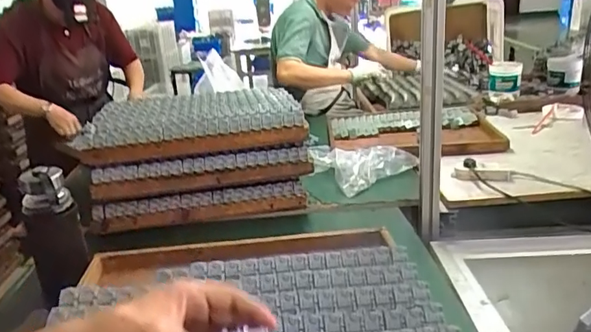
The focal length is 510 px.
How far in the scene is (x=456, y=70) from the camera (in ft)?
8.120

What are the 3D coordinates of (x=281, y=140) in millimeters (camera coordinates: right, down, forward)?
(-31, -57, 1142)

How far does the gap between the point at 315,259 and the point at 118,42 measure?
5.610 feet

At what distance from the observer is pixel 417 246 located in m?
1.064

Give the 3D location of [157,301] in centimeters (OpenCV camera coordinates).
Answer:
(-10.7, 10.5, 39.4)

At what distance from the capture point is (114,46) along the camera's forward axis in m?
2.122

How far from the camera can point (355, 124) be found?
171.0 cm

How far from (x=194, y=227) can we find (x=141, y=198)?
0.444ft

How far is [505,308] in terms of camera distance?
0.932 m

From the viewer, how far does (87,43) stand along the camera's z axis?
188.9cm

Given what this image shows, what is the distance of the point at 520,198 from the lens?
1.206 meters

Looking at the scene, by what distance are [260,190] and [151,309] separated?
783 millimetres

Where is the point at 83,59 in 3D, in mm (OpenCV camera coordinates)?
(-783, -395, 1886)

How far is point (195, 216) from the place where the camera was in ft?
3.816

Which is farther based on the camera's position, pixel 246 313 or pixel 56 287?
pixel 56 287

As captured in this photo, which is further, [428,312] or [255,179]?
[255,179]

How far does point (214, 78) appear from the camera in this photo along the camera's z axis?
169.5 cm

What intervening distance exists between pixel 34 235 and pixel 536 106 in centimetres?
168.2

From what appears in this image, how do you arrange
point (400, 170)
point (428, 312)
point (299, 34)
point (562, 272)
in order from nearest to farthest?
point (428, 312)
point (562, 272)
point (400, 170)
point (299, 34)

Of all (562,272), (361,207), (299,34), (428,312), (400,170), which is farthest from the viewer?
(299,34)

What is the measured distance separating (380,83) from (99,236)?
131.5 cm

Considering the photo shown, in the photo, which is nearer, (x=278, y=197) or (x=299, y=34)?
(x=278, y=197)

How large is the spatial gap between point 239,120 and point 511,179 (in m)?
0.676
